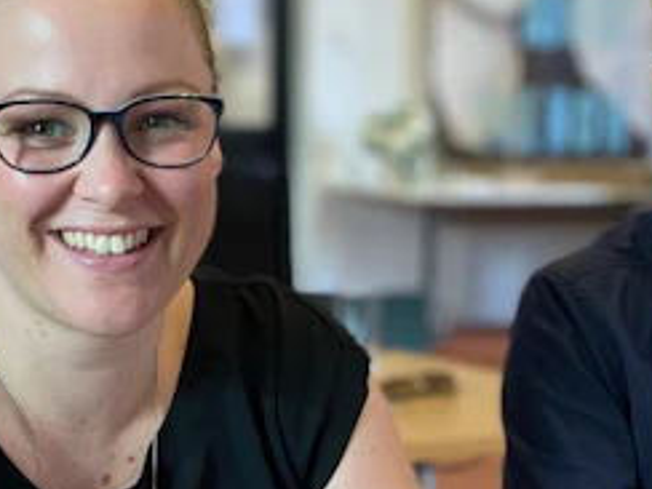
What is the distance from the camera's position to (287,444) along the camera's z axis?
1.40m

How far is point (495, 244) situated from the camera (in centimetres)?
840

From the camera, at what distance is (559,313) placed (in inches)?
68.5

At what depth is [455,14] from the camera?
8.16 meters

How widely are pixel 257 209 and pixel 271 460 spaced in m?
1.35

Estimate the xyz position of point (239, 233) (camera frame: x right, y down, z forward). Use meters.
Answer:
(-0.13, -0.02, 2.72)

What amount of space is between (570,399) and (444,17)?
6.58 metres

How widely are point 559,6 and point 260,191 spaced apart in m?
5.91

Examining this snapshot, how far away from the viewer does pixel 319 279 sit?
8.11 meters

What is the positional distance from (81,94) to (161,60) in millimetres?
65

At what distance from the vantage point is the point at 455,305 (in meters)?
8.36

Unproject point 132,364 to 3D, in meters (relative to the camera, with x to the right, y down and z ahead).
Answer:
(-0.15, 0.09, 1.35)

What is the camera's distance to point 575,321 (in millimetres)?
1729

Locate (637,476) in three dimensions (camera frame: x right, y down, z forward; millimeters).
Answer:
(312, 233, 1702)

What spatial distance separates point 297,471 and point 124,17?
0.40 m

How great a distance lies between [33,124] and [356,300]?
1.44 meters

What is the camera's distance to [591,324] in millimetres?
1726

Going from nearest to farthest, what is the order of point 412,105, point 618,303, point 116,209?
point 116,209
point 618,303
point 412,105

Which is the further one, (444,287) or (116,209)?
(444,287)

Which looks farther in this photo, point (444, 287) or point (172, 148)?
point (444, 287)

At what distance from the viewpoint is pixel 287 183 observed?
2766mm

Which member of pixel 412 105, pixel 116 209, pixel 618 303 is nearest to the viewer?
pixel 116 209

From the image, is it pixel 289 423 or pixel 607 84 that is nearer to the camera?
pixel 289 423
